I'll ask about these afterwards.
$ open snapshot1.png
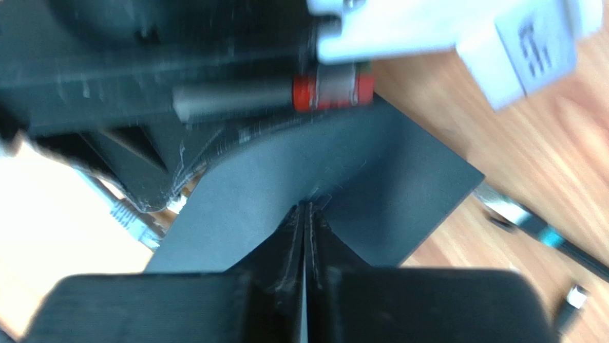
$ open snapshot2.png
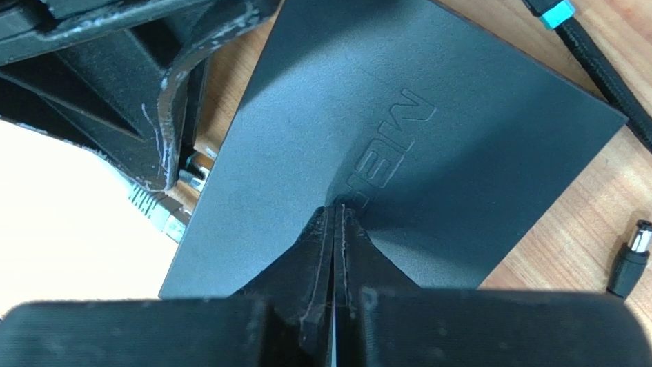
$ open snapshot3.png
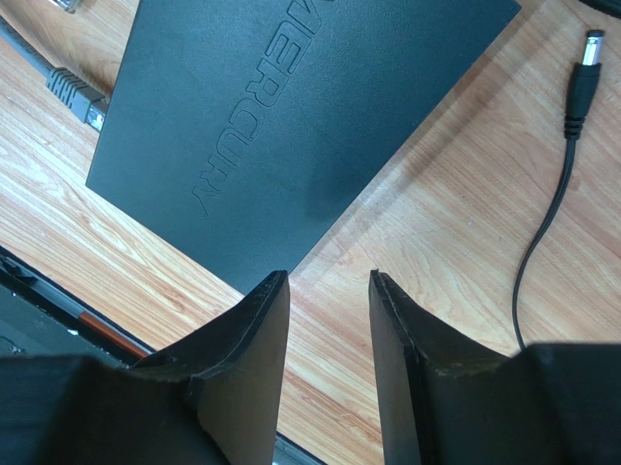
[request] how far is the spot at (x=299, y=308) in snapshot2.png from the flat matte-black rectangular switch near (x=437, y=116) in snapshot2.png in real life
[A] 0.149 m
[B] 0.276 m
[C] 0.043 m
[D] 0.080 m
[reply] D
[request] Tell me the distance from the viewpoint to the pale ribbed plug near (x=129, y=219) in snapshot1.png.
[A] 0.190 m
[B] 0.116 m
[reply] A
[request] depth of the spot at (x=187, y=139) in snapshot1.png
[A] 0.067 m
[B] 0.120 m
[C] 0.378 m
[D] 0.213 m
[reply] B
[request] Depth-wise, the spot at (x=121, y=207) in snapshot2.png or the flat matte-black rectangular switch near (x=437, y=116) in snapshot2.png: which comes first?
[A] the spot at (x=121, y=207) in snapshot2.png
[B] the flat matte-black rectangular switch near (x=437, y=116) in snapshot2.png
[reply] B
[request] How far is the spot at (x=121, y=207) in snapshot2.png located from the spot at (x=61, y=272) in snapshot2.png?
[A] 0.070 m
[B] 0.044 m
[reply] A
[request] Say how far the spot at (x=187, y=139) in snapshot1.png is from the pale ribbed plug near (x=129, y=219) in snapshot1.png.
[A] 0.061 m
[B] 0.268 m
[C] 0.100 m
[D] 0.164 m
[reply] C
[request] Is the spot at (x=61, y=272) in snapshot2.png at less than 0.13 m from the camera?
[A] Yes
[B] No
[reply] B
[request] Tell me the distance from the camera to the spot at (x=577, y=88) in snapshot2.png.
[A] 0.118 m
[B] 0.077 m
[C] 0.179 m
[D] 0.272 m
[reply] A
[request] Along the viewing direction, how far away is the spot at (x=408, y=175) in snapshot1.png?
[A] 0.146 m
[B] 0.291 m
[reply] A
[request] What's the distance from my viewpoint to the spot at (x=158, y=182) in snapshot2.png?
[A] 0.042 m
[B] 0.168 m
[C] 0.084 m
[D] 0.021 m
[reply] B
